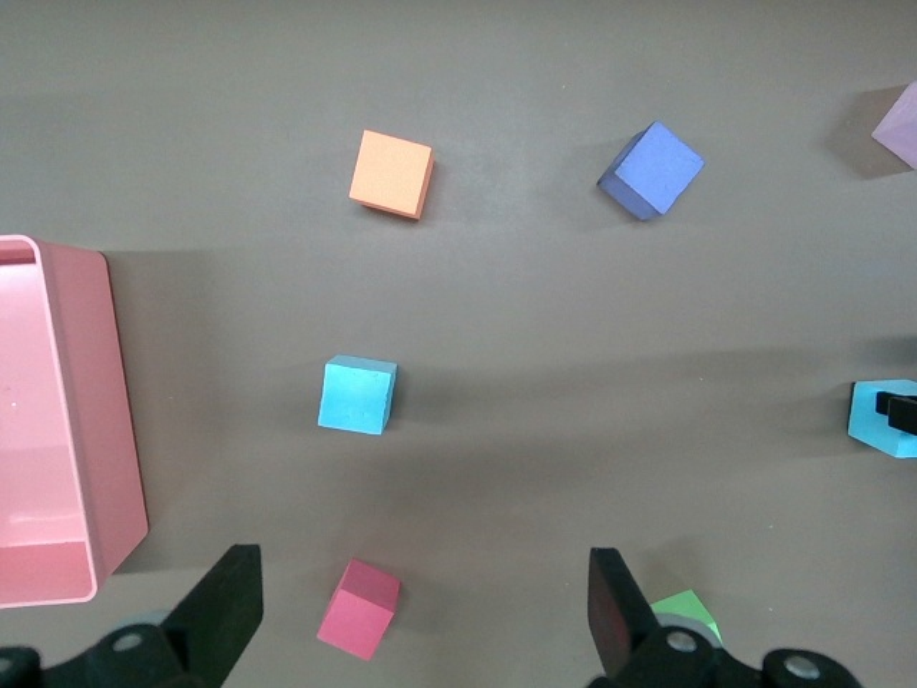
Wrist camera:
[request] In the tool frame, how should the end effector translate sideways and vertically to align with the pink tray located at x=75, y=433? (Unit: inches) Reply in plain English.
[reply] The alignment correction needed for the pink tray located at x=75, y=433 in the tool frame is 12.8 inches left and 1.4 inches down.
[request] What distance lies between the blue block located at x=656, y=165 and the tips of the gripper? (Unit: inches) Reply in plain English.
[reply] The separation between the fingertips and the blue block located at x=656, y=165 measures 17.0 inches.
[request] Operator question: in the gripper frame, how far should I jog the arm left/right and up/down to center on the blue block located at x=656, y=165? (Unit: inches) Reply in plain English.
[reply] The sideways and vertical offset from the gripper's axis to the blue block located at x=656, y=165 is 7.1 inches right and 7.7 inches up.
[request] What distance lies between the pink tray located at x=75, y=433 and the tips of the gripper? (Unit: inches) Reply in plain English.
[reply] The separation between the fingertips and the pink tray located at x=75, y=433 measures 17.7 inches.
